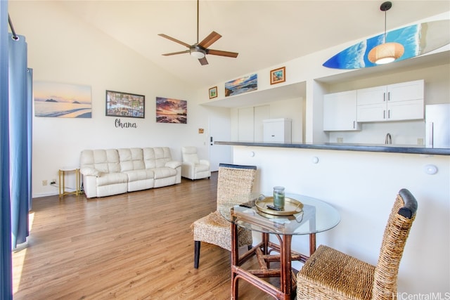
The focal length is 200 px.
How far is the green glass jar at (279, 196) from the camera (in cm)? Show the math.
Opposite edges: (279, 186), (279, 210)
Real size ≈ 17.1 cm
Size in the image = 210 - 186 = 24 px
Depth = focal length × real size / size in the image = 200 × 17.1 / 24 = 142.5 cm
